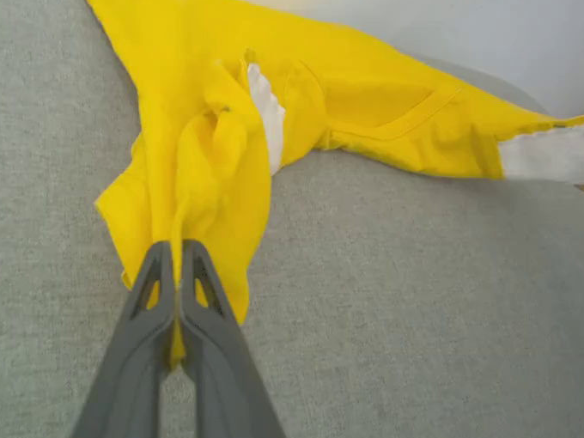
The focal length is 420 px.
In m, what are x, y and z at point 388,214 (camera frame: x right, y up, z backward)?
(0.059, 0.004, -0.289)

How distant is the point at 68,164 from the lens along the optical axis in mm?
185

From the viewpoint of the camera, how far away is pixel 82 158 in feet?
0.627

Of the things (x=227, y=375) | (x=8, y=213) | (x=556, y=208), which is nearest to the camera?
(x=227, y=375)

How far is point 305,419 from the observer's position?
198 mm

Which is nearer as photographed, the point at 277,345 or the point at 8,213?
the point at 8,213

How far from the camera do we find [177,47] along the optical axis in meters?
0.232

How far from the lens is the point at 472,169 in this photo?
1.117ft

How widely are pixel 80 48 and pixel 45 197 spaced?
0.114 metres

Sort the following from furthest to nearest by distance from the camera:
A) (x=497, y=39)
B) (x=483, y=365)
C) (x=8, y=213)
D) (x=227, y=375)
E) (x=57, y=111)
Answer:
(x=497, y=39) > (x=483, y=365) > (x=57, y=111) > (x=8, y=213) > (x=227, y=375)

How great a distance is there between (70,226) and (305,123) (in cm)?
15.2

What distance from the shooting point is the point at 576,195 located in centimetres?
46.0

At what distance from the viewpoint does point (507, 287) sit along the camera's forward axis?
324mm

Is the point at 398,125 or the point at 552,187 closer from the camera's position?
the point at 398,125

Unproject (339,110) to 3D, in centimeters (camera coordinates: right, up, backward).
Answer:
(3.1, 7.3, -29.6)

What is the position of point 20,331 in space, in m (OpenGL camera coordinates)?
(-0.100, -0.043, -0.144)

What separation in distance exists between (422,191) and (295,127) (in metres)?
0.112

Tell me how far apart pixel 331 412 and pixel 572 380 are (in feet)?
0.655

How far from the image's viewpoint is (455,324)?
0.915 ft

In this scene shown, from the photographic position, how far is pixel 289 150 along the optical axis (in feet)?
0.840

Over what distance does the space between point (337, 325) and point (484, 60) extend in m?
0.725

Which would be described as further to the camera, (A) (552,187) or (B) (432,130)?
(A) (552,187)

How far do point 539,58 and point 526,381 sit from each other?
738 millimetres
